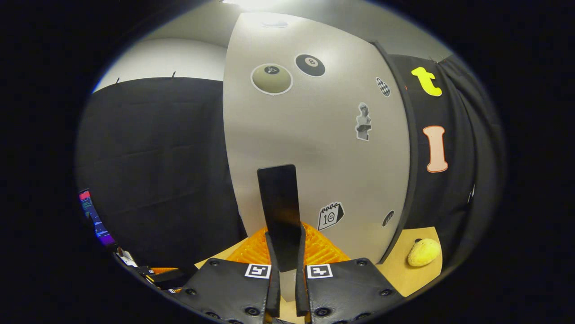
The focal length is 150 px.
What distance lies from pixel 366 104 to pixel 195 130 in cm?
55.6

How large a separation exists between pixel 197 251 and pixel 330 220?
59.5 cm

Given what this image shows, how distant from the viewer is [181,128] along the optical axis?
411 mm

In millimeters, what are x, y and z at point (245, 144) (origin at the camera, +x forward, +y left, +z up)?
(120, 37, 21)

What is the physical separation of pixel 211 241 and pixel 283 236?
0.569m

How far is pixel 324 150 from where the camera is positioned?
0.501 feet

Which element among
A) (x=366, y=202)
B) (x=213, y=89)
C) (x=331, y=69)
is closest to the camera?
(x=331, y=69)

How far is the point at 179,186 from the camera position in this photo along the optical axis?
411 mm

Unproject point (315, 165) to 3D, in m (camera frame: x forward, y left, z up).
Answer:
(0.149, -0.028, 0.000)

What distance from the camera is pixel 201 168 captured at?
1.598 ft

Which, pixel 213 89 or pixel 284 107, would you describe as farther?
pixel 213 89

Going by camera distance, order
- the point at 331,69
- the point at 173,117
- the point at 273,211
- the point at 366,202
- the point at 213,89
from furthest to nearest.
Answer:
1. the point at 213,89
2. the point at 173,117
3. the point at 366,202
4. the point at 331,69
5. the point at 273,211

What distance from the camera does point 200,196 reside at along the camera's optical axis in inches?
18.68

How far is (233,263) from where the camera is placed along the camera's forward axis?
0.060m

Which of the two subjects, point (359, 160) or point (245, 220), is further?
point (359, 160)

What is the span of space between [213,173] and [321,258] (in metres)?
0.557

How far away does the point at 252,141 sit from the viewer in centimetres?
12.2

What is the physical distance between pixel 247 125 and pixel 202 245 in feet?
2.024

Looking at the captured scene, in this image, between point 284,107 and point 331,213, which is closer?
point 284,107

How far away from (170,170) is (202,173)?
13.6 cm

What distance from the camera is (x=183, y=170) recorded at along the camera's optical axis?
42.9 centimetres

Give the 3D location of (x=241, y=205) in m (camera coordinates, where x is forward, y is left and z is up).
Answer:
(0.121, 0.043, -0.041)

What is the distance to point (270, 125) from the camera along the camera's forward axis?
12.6 centimetres
